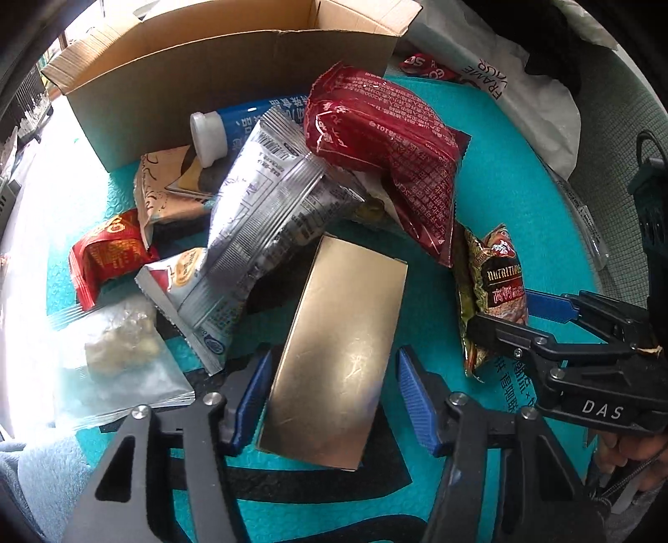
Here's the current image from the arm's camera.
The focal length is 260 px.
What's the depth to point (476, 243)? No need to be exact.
13 cm
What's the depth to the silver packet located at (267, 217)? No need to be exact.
10 cm
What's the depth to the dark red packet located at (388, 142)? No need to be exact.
10 cm
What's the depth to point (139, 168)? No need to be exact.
11 cm
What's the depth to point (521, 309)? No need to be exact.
13 cm
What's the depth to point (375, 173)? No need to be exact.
11 cm
